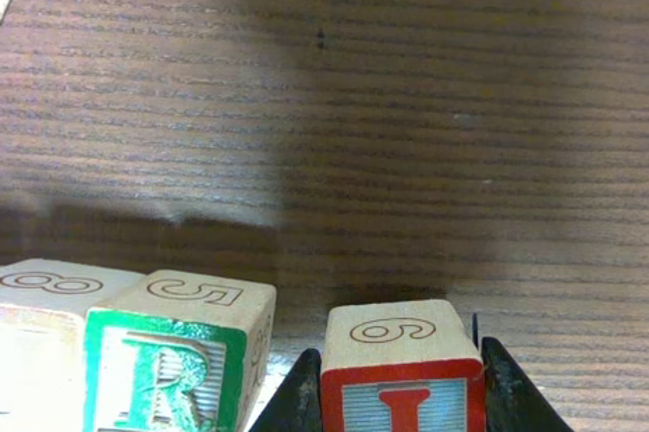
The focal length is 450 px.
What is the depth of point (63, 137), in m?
0.11
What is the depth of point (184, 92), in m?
0.11
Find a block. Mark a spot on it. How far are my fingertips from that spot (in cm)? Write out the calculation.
Where the fingertips would meet: at (388, 389), depth ≈ 9.5 cm
Block: at (401, 375), depth ≈ 7.9 cm
Forward = object depth − fingertip depth = 7.9 − 9.5 = -1.6 cm
Right of the fingertips ≈ 0.2 cm
Down from the fingertips ≈ -0.8 cm
Total distance = √(forward² + right² + down²) = √((-1.6)² + 0.2² + (-0.8)²) = 1.8 cm
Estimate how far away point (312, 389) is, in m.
0.07
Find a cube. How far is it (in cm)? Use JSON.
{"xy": [18, 305], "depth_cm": 8.2}
